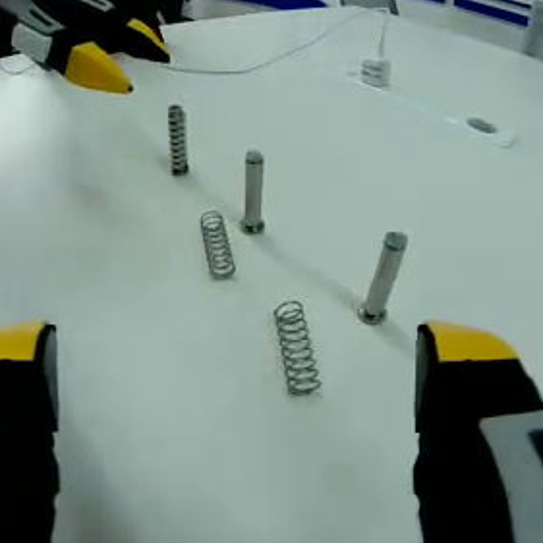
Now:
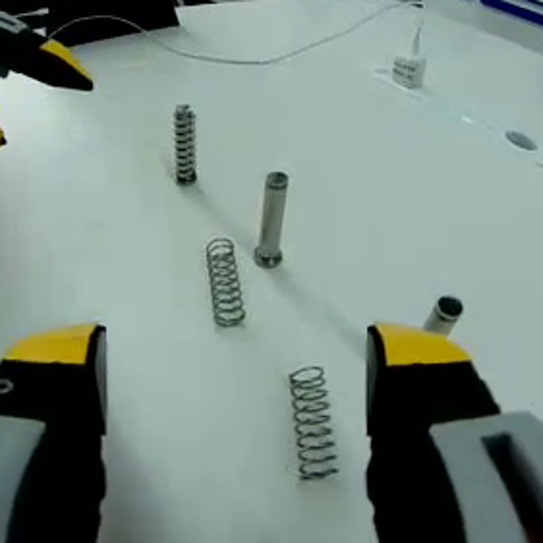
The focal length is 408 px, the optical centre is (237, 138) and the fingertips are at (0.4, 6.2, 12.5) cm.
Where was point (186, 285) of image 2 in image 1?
[184, 251]
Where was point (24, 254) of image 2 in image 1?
[40, 236]
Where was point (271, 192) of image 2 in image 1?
[251, 167]
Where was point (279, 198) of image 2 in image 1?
[258, 172]
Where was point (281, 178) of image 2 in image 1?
[258, 155]
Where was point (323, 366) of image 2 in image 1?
[301, 301]
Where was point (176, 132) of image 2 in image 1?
[170, 129]
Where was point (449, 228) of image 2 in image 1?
[413, 201]
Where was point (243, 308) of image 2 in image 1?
[233, 265]
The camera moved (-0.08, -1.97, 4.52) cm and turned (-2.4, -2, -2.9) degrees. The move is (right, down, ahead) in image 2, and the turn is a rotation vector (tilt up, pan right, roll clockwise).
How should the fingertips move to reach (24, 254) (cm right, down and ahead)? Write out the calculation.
Same point in image 1: (40, 236)
Lens distortion: too large to triangulate
Estimated depth ≈ 21.7 cm
Right of the camera ≈ -13.0 cm
Down from the camera ≈ 7.0 cm
From the fingertips = (right, down, depth) − fingertips = (-13.0, 7.0, 21.7) − (0.4, 6.2, 12.5) = (-13.4, 0.8, 9.2) cm
Between the fingers? no
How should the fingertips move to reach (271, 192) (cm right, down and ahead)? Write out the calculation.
Same point in image 1: (251, 167)
Lens distortion: small
With the camera's turn undone = (251, 167) rotated by (2.4, 2, 2.9) degrees = (264, 151)
Parallax in y = 151 − 192 = -41 px
Pixels from centre = 151 − 138 = 13 px
Depth = (focal length × move down − pixels from centre × move ahead) ÷ parallax = (408 × (-1.97) − 13 × 4.52) ÷ (-41) = (-803.76 − 58.76) ÷ (-41) = -862.52 ÷ (-41) = 21.0 cm
Right of the camera = (x − centre x) × depth ÷ focal length = (271 − 237) × 21.0 ÷ 408 = 1.8 cm
Down from the camera = (y − centre y) × depth ÷ focal length = (192 − 138) × 21.0 ÷ 408 = 2.8 cm
From the fingertips = (right, down, depth) − fingertips = (1.8, 2.8, 21.0) − (0.4, 6.2, 12.5) = (1.4, -3.4, 8.5) cm
Between the fingers? no
